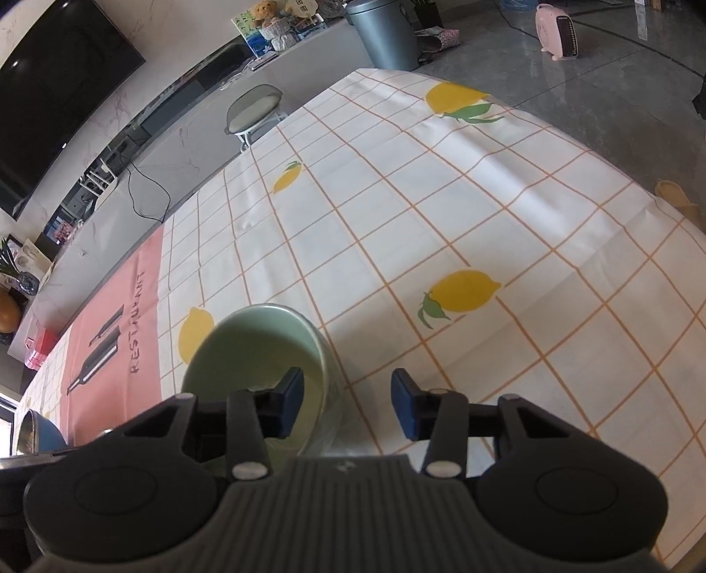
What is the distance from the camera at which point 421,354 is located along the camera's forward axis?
0.18 meters

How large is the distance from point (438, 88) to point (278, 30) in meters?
1.37

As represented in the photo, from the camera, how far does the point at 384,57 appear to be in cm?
115.9

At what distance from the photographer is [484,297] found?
176 mm

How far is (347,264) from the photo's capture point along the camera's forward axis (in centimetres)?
23.2

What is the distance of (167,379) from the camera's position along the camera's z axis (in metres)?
0.26

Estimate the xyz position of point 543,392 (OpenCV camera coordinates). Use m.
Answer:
(0.096, 0.047, 0.137)

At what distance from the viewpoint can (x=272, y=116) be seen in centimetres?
116.8

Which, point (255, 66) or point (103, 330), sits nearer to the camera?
point (103, 330)

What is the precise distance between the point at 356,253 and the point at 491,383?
0.13 m

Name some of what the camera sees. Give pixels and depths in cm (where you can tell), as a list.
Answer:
- green bowl (260, 348): 16.9 cm
- steel bowl (27, 437)

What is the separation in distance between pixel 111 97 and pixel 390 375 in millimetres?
1833

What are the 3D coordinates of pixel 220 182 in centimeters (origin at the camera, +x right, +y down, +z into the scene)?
(-17.0, -15.3, 40.1)

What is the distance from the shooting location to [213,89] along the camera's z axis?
1321mm

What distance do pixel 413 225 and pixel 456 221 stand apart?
30 millimetres

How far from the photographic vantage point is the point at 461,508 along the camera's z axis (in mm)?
44

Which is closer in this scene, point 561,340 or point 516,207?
point 561,340

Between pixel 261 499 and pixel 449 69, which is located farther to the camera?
pixel 449 69
